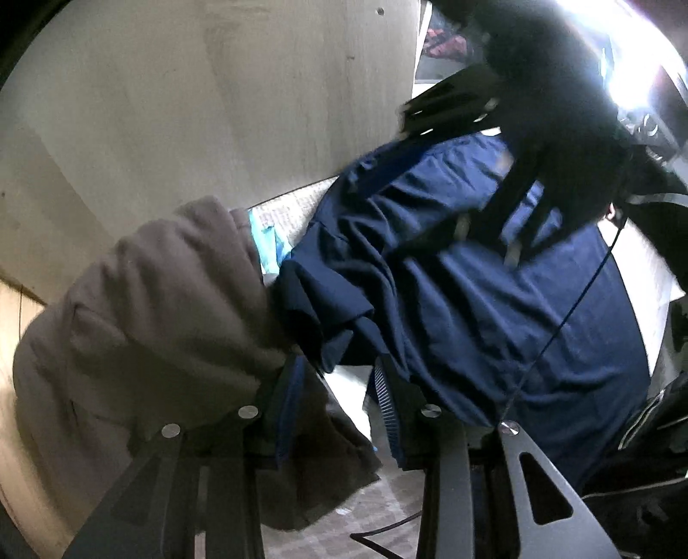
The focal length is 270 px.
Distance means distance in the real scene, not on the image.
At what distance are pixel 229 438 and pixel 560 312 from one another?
0.397 metres

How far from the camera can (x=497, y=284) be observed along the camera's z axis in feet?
0.886

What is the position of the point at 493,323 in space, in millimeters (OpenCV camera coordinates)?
(173, 36, 255)

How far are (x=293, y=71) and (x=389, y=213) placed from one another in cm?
18.7

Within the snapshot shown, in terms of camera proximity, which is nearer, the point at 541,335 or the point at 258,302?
the point at 258,302

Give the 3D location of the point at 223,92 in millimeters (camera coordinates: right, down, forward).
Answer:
(-91, -158, 150)

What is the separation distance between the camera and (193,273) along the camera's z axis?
0.128 metres

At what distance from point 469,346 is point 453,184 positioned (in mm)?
215

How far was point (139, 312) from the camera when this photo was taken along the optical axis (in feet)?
0.378

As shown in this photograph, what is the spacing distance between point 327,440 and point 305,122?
0.851 feet

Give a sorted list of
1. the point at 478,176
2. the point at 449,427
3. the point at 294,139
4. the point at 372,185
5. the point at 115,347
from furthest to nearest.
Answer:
the point at 478,176 → the point at 294,139 → the point at 372,185 → the point at 115,347 → the point at 449,427

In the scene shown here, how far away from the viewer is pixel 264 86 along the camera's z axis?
0.530ft

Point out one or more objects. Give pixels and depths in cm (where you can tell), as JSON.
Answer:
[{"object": "dark bag", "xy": [645, 452]}, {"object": "thin black cable", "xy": [562, 324]}, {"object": "pale wall", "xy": [215, 108], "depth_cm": 16.0}, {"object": "grey-brown garment", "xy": [163, 301], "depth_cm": 12.0}, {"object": "navy garment", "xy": [451, 301], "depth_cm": 26.6}]

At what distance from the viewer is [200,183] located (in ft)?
0.716

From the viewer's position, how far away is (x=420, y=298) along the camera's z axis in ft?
0.862

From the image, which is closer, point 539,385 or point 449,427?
point 449,427

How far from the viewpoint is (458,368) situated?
10.02 inches

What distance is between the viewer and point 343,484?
13.1cm
